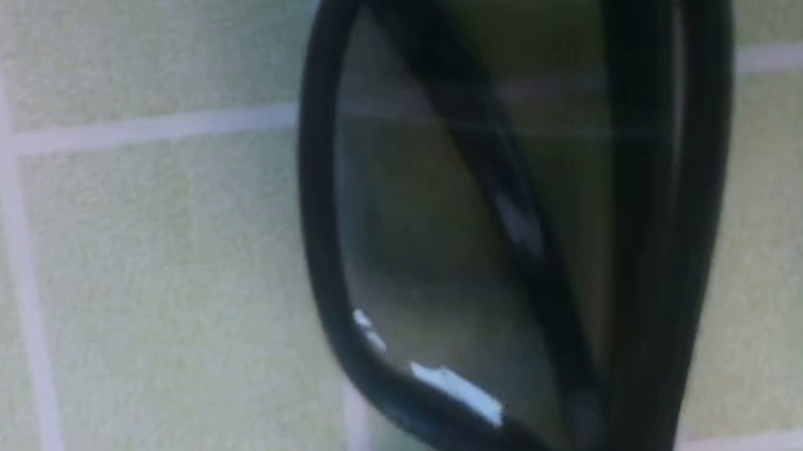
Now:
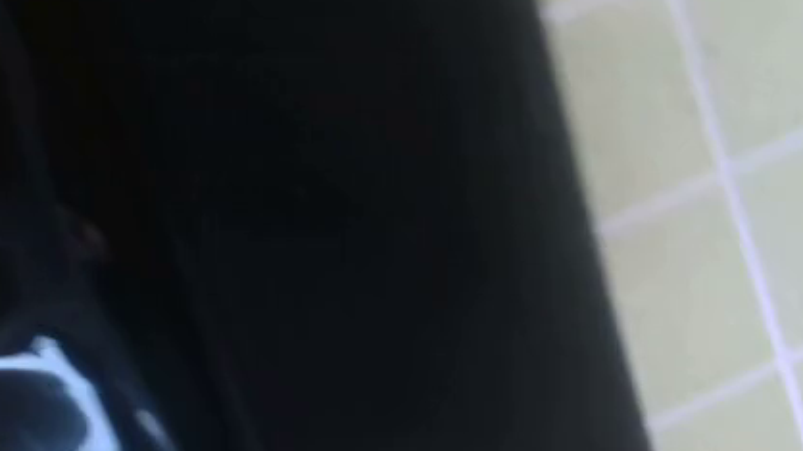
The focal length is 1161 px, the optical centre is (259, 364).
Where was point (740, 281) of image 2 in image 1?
out of view
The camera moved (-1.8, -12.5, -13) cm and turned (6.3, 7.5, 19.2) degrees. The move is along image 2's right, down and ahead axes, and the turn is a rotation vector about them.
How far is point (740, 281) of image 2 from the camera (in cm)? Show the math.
Match in image 1: out of view, so can't triangulate
Depth ≈ 27.7 cm
